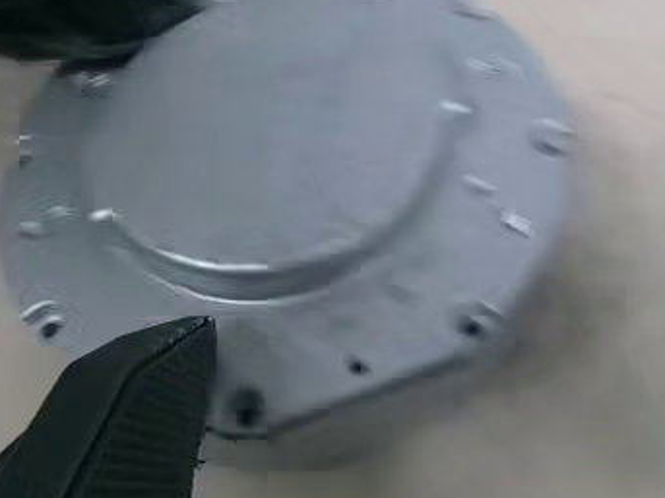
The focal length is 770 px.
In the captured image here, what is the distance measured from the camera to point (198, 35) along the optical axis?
5.36 inches

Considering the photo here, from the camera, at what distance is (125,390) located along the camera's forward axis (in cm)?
7.3

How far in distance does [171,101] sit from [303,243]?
0.121ft

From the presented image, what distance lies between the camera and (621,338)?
0.13 meters

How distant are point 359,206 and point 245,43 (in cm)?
3.9

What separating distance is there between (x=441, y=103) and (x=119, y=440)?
0.256 ft

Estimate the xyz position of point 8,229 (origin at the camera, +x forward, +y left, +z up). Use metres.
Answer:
(0.128, 0.052, 0.003)

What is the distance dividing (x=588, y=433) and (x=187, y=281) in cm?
7.1

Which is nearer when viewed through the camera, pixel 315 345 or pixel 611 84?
pixel 315 345

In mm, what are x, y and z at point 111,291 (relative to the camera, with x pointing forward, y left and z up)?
(118, 33, -7)

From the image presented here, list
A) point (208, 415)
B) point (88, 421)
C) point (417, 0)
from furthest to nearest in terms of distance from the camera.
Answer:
point (417, 0)
point (208, 415)
point (88, 421)

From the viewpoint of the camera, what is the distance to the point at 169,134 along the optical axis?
12.7 centimetres

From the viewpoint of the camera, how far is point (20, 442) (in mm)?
68

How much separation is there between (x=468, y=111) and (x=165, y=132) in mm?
49

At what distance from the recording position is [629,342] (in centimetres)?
13.4

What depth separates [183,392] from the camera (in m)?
0.09

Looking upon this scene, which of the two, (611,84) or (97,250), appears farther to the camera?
(611,84)

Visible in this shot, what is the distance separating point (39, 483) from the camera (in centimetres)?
6.3

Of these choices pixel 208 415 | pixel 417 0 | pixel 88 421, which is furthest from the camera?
pixel 417 0

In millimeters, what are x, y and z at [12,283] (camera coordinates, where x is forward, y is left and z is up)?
(123, 50, -6)

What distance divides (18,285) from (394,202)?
60 millimetres

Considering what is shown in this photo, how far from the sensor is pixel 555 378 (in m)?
0.13

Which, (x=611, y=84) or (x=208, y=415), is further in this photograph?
(x=611, y=84)
